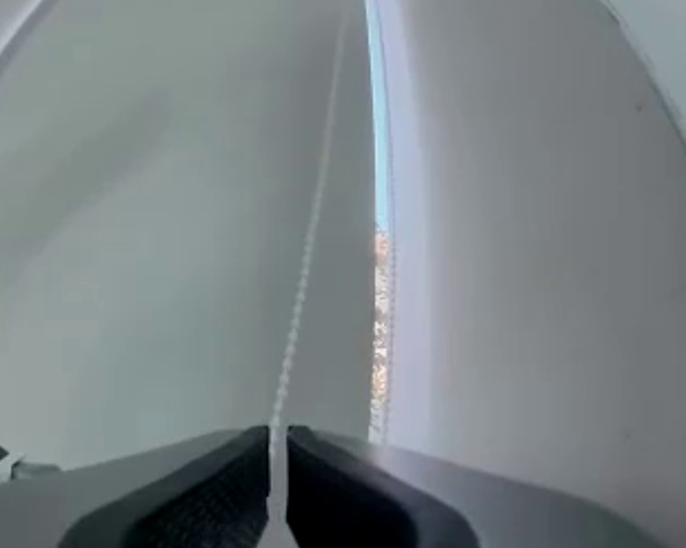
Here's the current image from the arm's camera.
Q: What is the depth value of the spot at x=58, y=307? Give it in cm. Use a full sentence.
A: The range from the camera to the spot at x=58, y=307 is 23.7 centimeters.
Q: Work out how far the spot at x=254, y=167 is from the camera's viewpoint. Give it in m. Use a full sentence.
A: The range from the camera to the spot at x=254, y=167 is 0.277 meters.
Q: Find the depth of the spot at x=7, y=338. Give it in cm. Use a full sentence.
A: The spot at x=7, y=338 has a depth from the camera of 22.6 centimeters.
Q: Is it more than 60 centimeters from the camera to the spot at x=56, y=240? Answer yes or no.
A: no
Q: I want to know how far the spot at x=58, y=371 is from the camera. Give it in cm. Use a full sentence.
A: The spot at x=58, y=371 lies at roughly 22.0 centimeters from the camera.
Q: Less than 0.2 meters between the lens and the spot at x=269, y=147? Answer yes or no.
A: no
